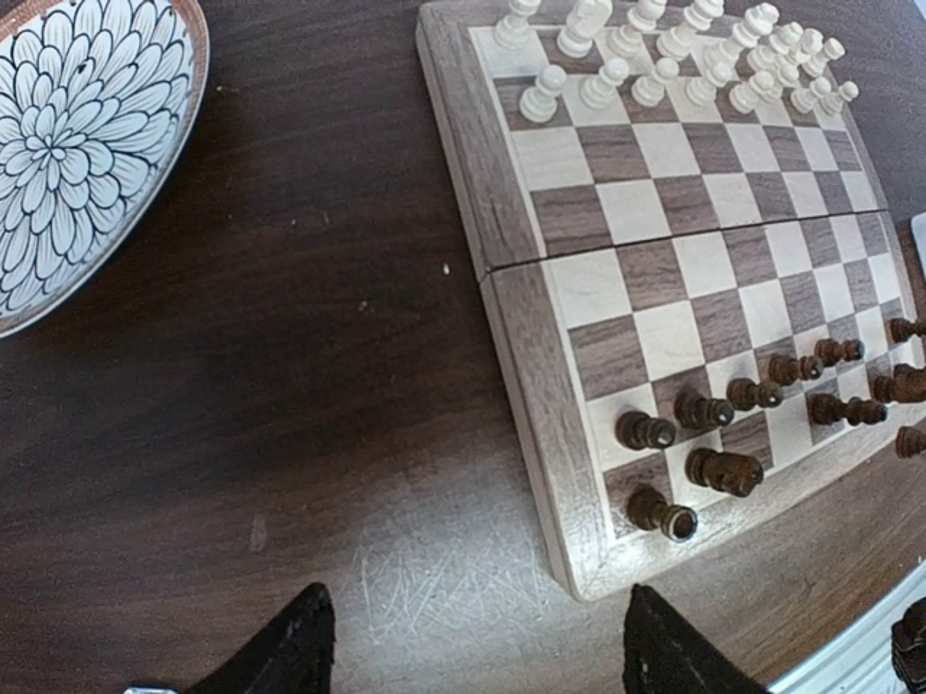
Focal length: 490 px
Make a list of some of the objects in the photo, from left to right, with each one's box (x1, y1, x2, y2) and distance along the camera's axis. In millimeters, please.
1. wooden chessboard: [418, 0, 923, 599], 197 mm
2. white chess piece: [493, 0, 541, 51], 189 mm
3. white chess piece: [519, 65, 566, 124], 188 mm
4. white chess piece: [557, 0, 613, 58], 176 mm
5. white chess piece: [580, 56, 629, 110], 193 mm
6. white chess piece: [608, 0, 667, 59], 199 mm
7. dark brown chess piece: [615, 411, 677, 451], 176 mm
8. dark brown chess piece: [626, 486, 697, 542], 182 mm
9. white chess piece: [631, 58, 680, 108], 199 mm
10. white chess piece: [657, 0, 725, 62], 203 mm
11. dark brown chess piece: [686, 448, 764, 497], 164 mm
12. white chess piece: [686, 62, 734, 107], 206 mm
13. dark brown chess piece: [726, 379, 784, 412], 194 mm
14. dark brown chess piece: [768, 356, 825, 386], 200 mm
15. white chess piece: [791, 78, 832, 114], 221 mm
16. white chess piece: [803, 38, 846, 78], 210 mm
17. dark brown chess piece: [810, 393, 888, 427], 206 mm
18. dark brown chess piece: [815, 338, 865, 367], 205 mm
19. white chess piece: [820, 81, 859, 116], 228 mm

